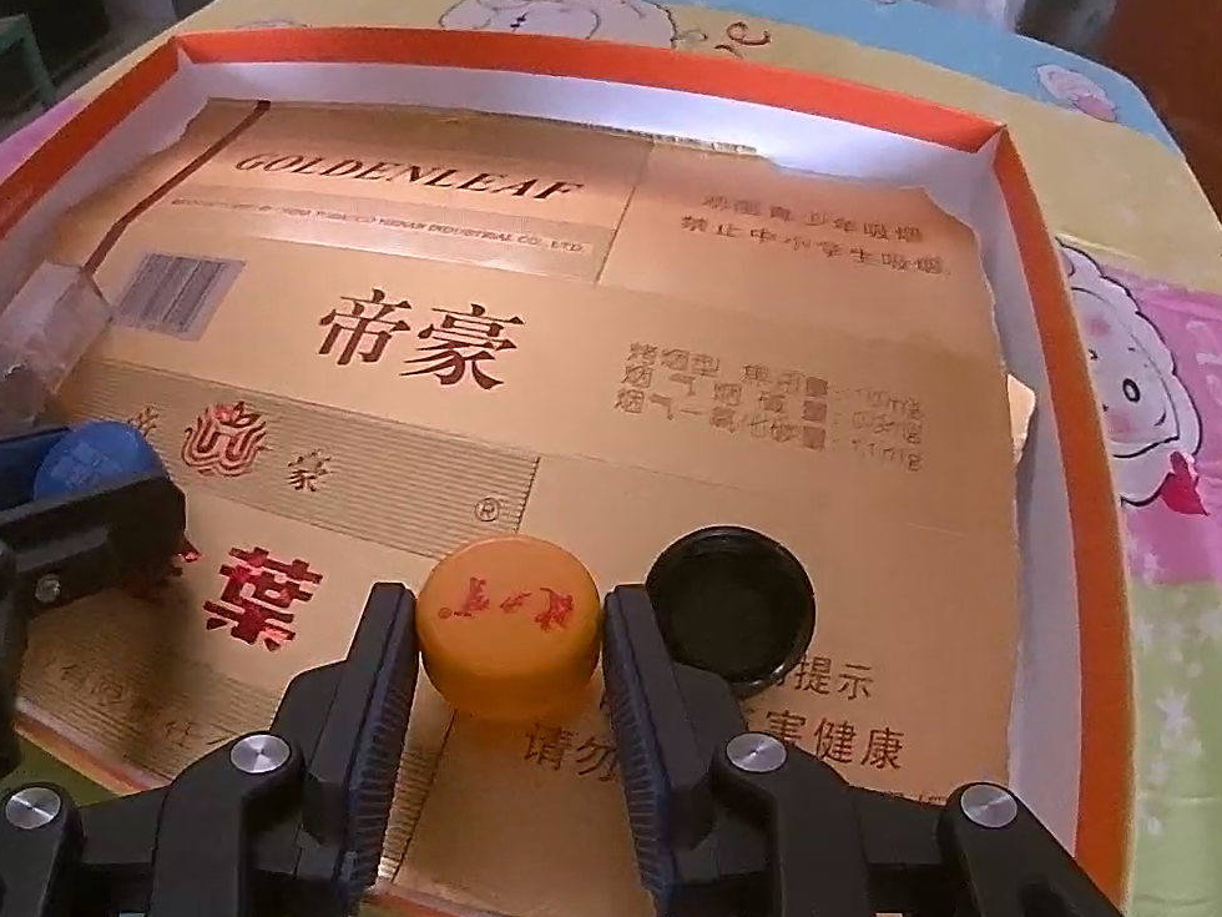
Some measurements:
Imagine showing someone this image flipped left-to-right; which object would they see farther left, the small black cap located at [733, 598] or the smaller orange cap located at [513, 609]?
the small black cap
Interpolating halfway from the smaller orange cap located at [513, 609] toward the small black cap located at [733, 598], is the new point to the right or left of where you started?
right
